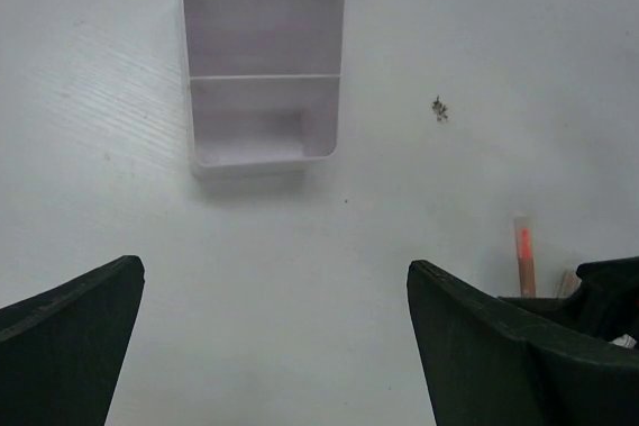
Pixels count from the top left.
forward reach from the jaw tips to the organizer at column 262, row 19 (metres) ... 0.200
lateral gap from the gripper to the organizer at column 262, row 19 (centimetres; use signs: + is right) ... -1.3
